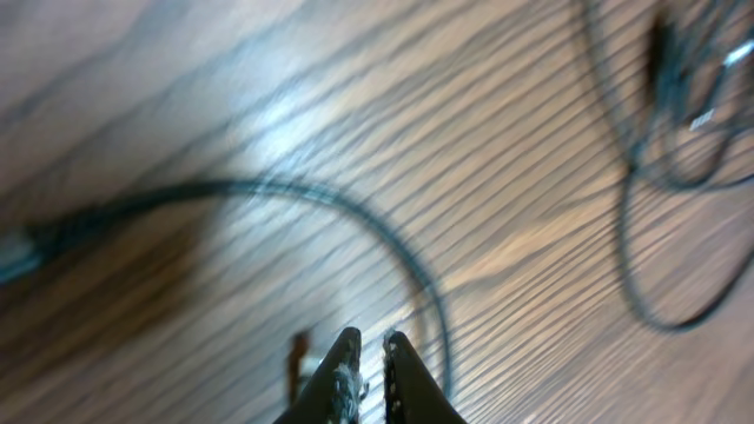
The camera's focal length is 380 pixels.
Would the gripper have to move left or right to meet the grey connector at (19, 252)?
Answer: The lateral correction needed for the grey connector at (19, 252) is to the left.
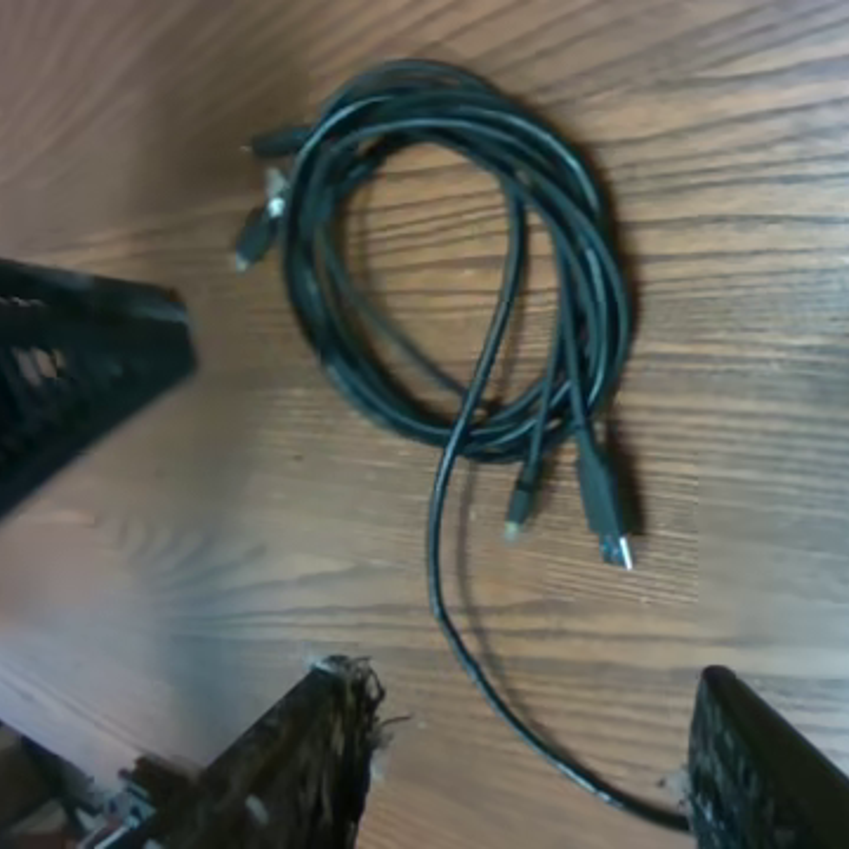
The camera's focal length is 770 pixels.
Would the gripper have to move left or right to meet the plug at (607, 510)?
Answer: The lateral correction needed for the plug at (607, 510) is to the right.
